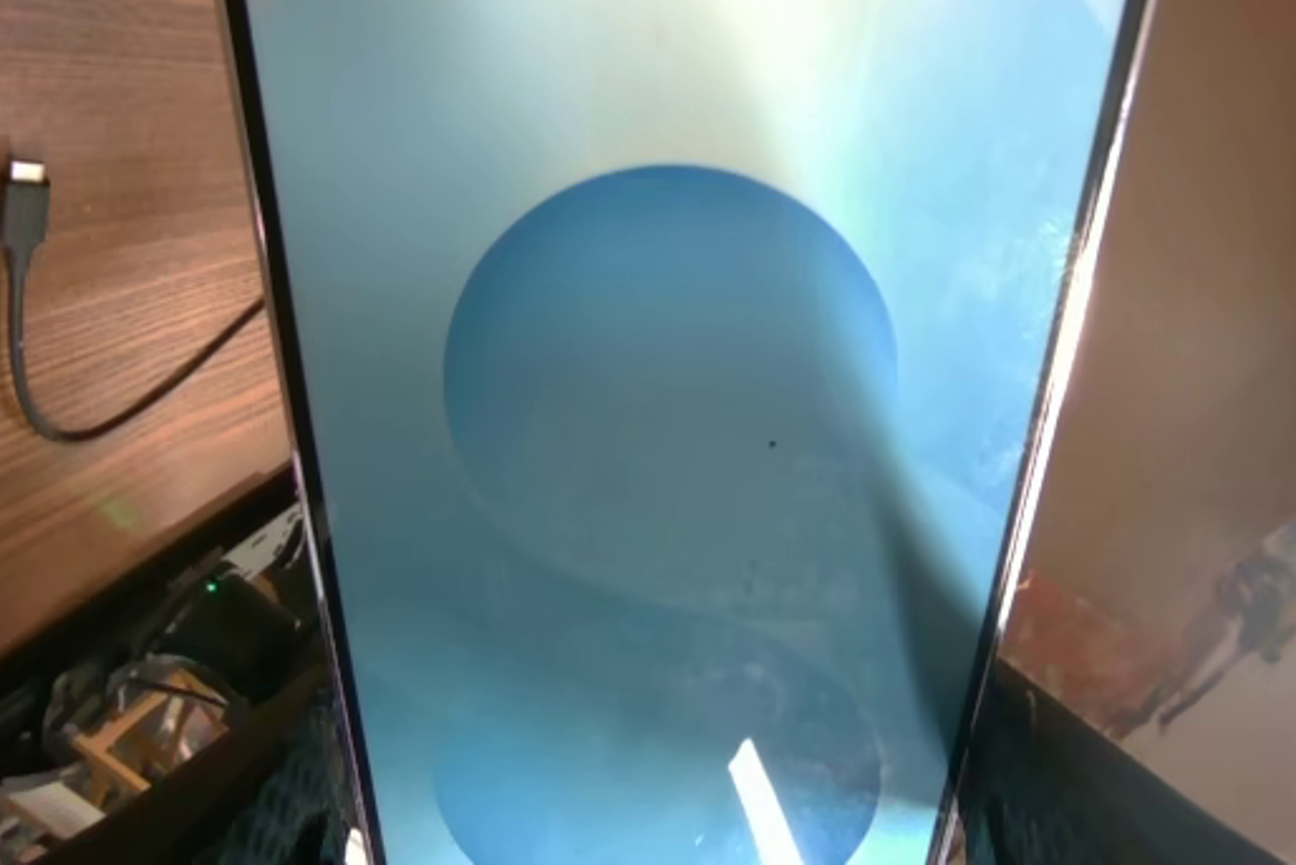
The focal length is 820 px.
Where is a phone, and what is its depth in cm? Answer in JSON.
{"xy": [682, 195], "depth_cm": 7.1}
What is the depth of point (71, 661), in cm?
43.0
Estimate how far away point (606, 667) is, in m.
0.09
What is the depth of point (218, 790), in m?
0.06
